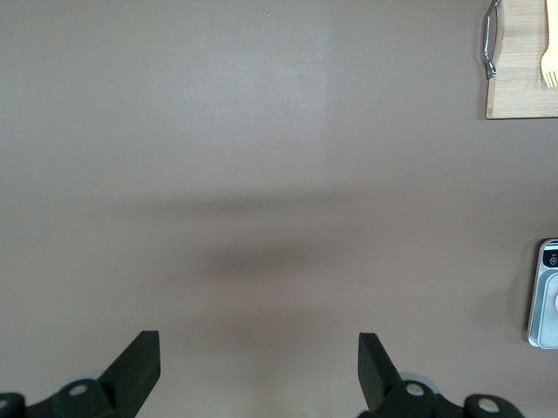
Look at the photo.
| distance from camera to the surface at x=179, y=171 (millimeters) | 507 |
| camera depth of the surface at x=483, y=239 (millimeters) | 566 |
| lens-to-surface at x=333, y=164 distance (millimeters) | 520 |
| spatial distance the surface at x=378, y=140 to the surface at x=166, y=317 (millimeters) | 444 |
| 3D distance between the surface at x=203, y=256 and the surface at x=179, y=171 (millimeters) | 138 |
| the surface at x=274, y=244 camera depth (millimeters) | 543 |
